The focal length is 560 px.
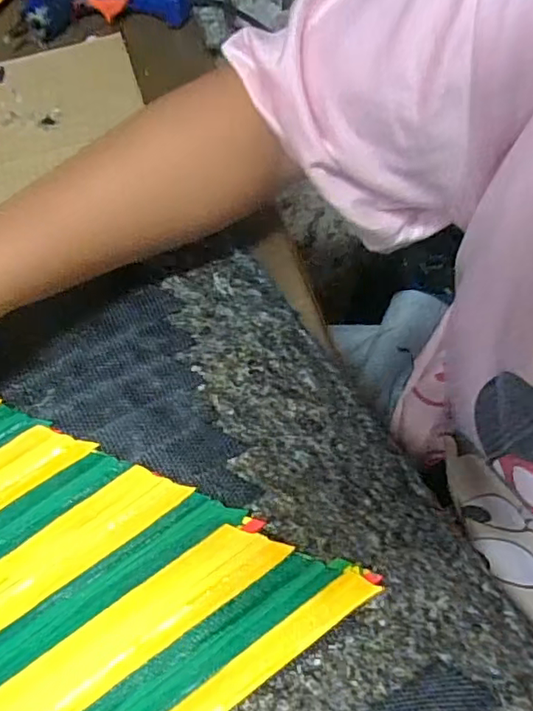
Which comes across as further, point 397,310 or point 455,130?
point 397,310

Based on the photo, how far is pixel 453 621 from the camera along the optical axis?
10.59 inches

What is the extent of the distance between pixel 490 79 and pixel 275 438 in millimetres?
188

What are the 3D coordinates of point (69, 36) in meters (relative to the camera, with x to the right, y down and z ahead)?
(-0.162, -0.257, 0.458)

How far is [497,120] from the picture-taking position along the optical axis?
0.246 meters

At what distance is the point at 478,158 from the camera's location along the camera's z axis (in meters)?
0.266

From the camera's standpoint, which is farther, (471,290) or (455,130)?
(471,290)

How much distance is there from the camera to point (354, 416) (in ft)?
1.033

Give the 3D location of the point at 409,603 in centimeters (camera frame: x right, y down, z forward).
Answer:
(6.7, 12.0, 27.1)

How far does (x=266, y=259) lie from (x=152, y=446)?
14.2 cm

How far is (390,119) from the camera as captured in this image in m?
0.256

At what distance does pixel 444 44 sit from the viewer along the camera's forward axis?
0.755ft

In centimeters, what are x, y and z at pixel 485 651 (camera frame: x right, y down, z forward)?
(10.0, 13.9, 26.4)

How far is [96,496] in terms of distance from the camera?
11.07 inches

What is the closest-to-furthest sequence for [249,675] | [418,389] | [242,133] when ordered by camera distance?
1. [249,675]
2. [242,133]
3. [418,389]

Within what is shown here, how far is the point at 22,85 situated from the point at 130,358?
262 millimetres

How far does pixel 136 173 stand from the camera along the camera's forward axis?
271 millimetres

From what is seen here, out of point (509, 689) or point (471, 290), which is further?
point (471, 290)

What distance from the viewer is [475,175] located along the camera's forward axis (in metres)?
0.276

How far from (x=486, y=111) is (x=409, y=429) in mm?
269

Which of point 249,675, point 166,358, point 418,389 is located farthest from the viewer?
point 418,389

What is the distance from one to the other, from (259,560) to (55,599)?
0.100 meters

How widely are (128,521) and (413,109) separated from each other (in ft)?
0.756
